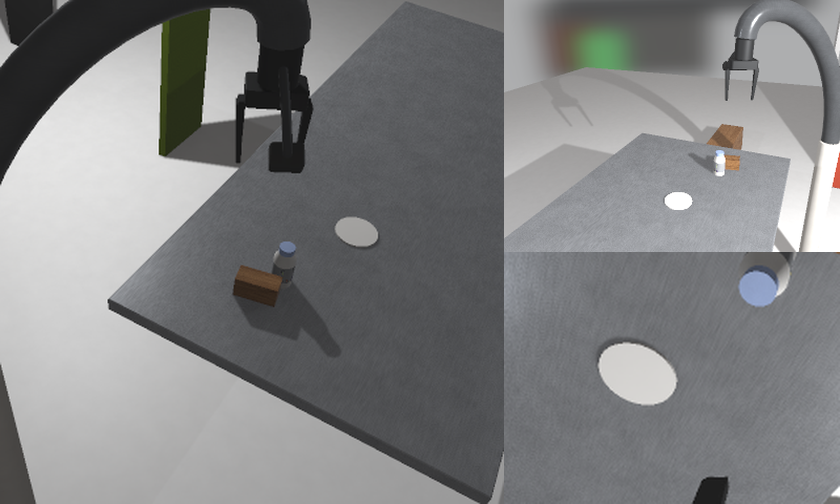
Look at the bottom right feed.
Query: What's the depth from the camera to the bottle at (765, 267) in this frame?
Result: 29.7 cm.
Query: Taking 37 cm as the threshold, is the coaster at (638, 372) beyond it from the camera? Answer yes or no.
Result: Yes.
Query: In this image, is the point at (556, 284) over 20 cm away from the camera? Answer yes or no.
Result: Yes.
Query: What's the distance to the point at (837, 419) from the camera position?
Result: 46.3 cm.
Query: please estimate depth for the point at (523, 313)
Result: 52.4 cm.
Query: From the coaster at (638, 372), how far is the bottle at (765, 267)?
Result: 25.6 cm.
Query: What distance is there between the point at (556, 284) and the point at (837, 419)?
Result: 35.5 cm.
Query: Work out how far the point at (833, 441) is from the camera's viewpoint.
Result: 48.7 cm.
